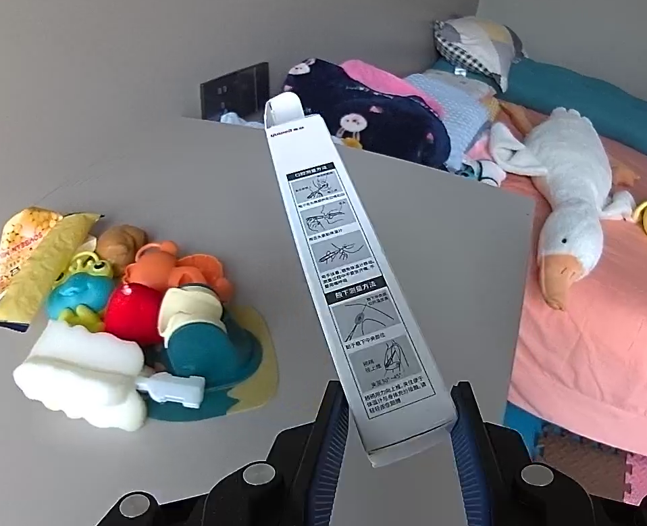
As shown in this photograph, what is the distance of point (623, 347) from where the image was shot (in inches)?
27.98

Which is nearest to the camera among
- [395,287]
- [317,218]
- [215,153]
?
[395,287]

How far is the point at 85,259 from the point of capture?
273 millimetres

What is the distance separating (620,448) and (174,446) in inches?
45.61

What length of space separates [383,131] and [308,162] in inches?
19.45

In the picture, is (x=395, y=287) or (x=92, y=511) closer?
(x=395, y=287)

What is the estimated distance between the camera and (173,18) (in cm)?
47.4

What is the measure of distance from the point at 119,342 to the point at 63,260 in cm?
10.6

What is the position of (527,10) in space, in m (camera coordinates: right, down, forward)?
(1.258, -1.752, 2.190)

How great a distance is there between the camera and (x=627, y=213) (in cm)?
93.2

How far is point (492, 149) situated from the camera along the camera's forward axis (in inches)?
38.78

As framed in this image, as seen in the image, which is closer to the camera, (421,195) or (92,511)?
(92,511)

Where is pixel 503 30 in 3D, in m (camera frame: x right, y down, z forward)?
(0.811, -1.166, 1.679)

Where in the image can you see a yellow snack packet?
[34, 257]

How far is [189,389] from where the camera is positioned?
0.670ft

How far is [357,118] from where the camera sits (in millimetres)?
636

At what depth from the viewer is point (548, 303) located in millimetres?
693

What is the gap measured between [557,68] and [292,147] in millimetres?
2045
